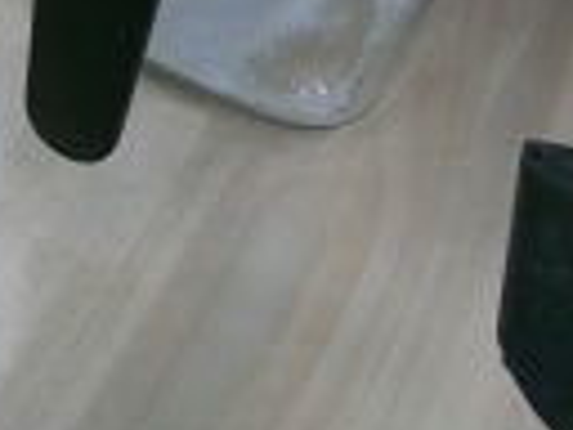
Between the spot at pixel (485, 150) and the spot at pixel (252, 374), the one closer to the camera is the spot at pixel (252, 374).
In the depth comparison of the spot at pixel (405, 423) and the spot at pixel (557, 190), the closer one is the spot at pixel (557, 190).
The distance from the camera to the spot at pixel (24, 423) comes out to 140 mm.
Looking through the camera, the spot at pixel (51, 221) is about 159 mm away.
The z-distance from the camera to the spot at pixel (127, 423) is 144 mm.
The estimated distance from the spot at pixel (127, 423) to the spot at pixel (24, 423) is 15 mm.
